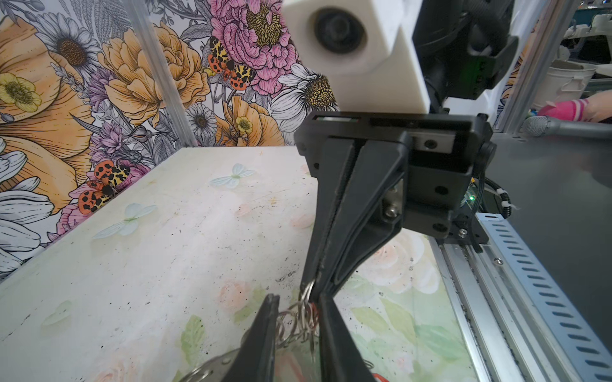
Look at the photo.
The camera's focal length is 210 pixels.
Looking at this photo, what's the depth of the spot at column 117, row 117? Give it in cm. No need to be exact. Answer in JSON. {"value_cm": 59}
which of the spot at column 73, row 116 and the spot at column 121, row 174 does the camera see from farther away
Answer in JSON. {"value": "spot at column 121, row 174"}
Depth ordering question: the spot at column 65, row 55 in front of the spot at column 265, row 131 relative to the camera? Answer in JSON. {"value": true}
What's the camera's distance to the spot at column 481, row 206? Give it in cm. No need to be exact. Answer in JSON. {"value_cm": 39}
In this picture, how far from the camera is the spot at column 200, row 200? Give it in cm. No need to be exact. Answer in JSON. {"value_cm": 50}
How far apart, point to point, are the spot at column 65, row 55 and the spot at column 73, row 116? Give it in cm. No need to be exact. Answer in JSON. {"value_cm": 12}
